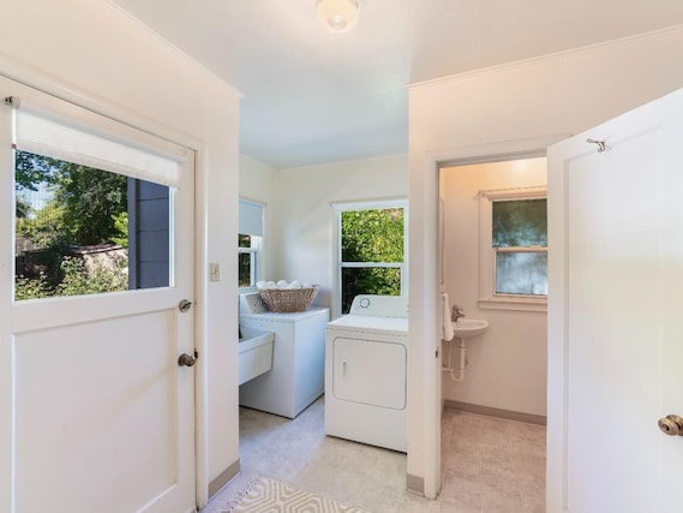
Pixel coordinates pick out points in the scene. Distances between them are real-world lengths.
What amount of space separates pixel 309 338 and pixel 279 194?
1.76 metres

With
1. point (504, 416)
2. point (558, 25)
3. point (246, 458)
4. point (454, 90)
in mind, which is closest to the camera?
point (558, 25)

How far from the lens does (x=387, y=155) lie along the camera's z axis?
3156 mm

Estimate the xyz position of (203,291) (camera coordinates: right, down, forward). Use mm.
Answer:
(-754, 192, 1752)

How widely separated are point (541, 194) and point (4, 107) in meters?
3.19

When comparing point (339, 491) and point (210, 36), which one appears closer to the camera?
point (210, 36)

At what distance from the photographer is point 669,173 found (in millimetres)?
945

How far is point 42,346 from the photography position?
3.87 feet

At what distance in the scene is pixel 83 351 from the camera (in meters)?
1.29

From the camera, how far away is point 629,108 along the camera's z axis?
138 centimetres

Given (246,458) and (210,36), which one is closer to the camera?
(210,36)

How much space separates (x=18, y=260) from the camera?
115 centimetres

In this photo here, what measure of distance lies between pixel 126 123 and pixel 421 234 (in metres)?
1.52

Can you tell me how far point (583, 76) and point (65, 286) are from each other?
8.23 feet

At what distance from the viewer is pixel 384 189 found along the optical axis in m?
3.19

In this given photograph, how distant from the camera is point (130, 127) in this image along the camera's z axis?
142cm

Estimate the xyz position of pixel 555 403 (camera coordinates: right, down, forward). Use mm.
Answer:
(1054, 719, 1463)

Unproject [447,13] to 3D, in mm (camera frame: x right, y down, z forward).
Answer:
(455, -1034, 1295)

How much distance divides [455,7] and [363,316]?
7.25ft

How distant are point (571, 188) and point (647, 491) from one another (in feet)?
3.86

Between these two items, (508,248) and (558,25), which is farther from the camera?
(508,248)

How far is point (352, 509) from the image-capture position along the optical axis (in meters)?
1.70

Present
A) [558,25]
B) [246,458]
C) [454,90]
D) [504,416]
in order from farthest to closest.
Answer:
1. [504,416]
2. [246,458]
3. [454,90]
4. [558,25]
